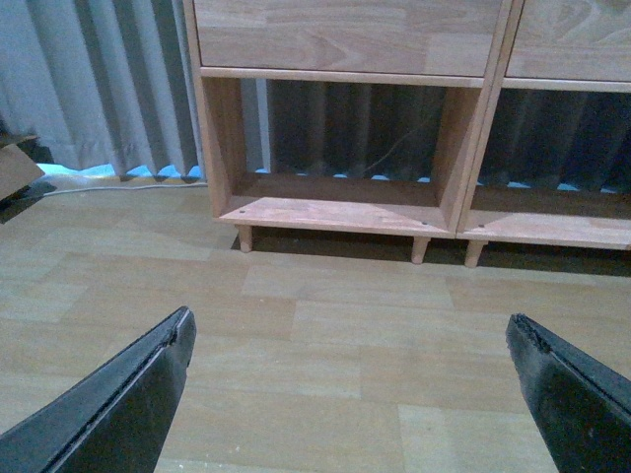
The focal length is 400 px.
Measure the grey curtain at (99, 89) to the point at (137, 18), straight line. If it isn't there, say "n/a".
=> 9.9 inches
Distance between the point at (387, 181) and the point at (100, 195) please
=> 36.3 inches
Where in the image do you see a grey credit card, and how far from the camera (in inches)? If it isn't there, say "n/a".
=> n/a
